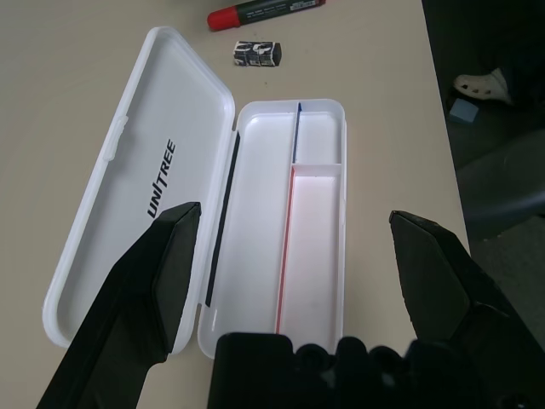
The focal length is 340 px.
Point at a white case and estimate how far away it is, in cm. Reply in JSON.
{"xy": [278, 281], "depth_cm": 21.7}
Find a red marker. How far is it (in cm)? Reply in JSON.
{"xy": [226, 16], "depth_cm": 34.3}
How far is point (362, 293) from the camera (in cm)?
20.8
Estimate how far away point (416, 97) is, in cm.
26.8
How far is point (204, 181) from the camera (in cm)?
24.5
